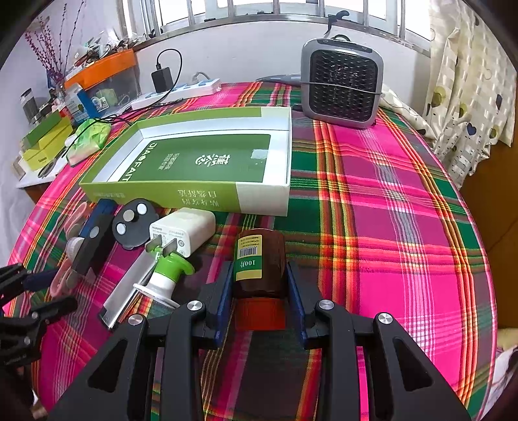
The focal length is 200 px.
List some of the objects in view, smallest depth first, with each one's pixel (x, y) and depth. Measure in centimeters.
green and white plunger: [161, 284]; 10.5 cm
white power adapter: [191, 228]; 11.8 cm
black round plastic disc: [130, 225]; 14.5 cm
gray portable heater: [341, 81]; 20.1 cm
green and white cardboard box: [236, 159]; 21.0 cm
black power adapter: [162, 80]; 37.8 cm
white power strip: [204, 88]; 37.9 cm

